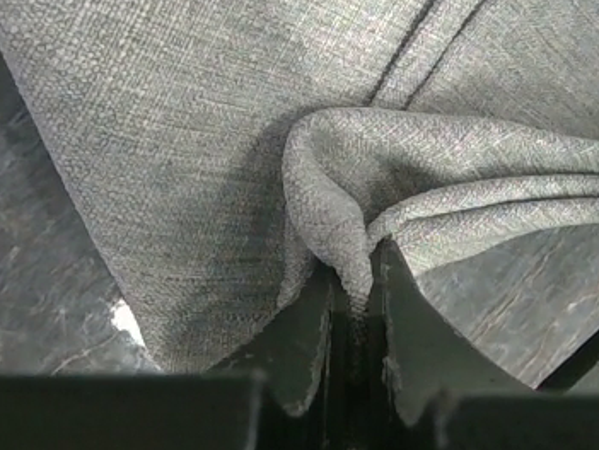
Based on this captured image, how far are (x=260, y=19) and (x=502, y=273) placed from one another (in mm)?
126

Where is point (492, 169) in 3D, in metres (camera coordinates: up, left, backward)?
(0.013, -0.046, -0.157)

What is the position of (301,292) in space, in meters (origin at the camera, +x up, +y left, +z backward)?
(-0.011, 0.000, -0.110)

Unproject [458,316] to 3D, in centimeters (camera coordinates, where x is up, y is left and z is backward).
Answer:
(-2.9, -5.1, -21.4)

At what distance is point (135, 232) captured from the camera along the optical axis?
13.7 centimetres

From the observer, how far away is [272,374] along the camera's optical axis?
7.8 centimetres

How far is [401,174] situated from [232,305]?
49mm

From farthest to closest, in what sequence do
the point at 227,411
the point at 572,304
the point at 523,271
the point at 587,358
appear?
the point at 587,358 > the point at 572,304 > the point at 523,271 > the point at 227,411

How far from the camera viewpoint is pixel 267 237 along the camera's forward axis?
0.155 m

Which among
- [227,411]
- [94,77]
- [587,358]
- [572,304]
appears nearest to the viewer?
[227,411]

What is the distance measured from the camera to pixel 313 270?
0.402 ft

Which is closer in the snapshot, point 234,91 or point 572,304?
point 234,91

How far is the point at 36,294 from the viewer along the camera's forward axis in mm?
137

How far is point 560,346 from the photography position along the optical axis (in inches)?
10.32

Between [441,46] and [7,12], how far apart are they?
90 mm

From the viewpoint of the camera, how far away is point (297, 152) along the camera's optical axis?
13.8 cm

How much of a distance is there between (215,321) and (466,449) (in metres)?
0.130

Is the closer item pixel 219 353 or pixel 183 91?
pixel 183 91

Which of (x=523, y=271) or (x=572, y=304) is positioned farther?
(x=572, y=304)

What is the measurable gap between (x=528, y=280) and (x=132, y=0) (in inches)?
6.45

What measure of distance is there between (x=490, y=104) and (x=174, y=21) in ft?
0.273

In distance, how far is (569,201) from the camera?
16.9cm

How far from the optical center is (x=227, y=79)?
131 millimetres
